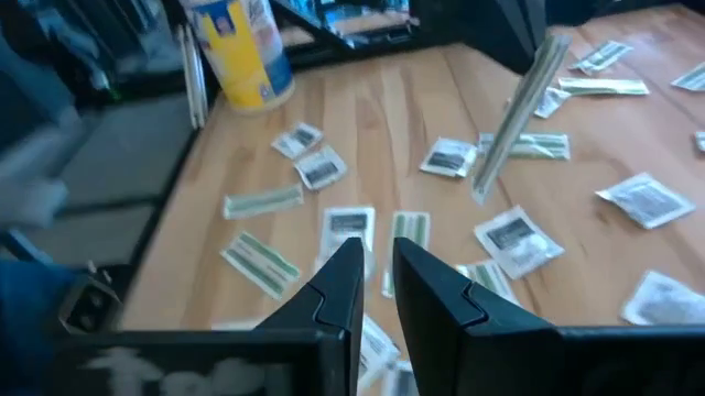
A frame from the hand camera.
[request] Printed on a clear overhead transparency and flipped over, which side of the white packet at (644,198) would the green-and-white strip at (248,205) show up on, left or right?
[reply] right
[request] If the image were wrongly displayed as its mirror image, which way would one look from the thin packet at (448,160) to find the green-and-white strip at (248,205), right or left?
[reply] right
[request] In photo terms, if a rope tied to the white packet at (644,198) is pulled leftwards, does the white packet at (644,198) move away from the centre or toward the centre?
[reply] toward the centre
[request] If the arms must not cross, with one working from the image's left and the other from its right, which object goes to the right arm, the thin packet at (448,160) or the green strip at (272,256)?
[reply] the thin packet
